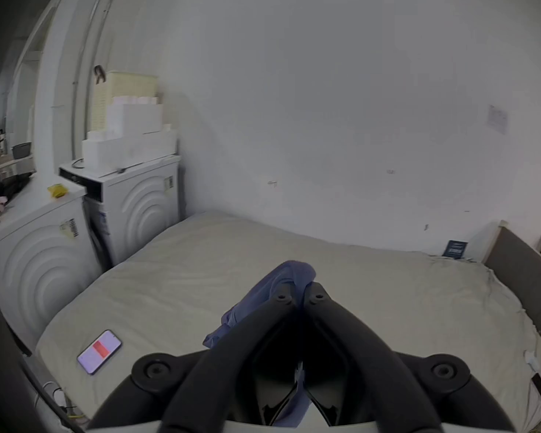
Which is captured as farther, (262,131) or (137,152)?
(262,131)

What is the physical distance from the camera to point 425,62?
67.6 cm

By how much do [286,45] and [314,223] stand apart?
1.046 m

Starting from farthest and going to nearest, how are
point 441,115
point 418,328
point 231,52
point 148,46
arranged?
point 148,46 → point 231,52 → point 441,115 → point 418,328

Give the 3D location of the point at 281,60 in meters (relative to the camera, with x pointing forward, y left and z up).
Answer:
(0.910, -0.031, 0.833)

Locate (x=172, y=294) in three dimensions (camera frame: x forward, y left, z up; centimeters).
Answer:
(68.6, 36.1, -28.9)

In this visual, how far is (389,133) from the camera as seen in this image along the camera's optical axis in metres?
0.906

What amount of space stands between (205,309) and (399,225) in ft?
3.598

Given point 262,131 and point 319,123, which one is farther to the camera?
point 262,131

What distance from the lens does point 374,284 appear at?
84.0 cm

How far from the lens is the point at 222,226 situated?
1.181m

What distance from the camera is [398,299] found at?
746 millimetres

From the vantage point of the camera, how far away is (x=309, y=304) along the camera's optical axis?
8.7 centimetres

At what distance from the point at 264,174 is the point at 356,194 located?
0.537 meters

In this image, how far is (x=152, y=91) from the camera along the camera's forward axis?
1012mm

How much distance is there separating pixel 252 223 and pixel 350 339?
1226 mm

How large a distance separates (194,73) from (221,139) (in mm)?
486

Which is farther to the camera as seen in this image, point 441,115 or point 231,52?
point 231,52

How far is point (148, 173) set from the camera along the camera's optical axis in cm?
96.5

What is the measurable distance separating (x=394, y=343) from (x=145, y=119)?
1.451 m

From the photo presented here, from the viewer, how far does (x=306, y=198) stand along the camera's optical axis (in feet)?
3.866

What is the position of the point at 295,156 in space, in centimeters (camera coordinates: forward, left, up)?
(110.2, -13.2, 33.0)

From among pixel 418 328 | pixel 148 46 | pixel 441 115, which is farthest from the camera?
pixel 148 46
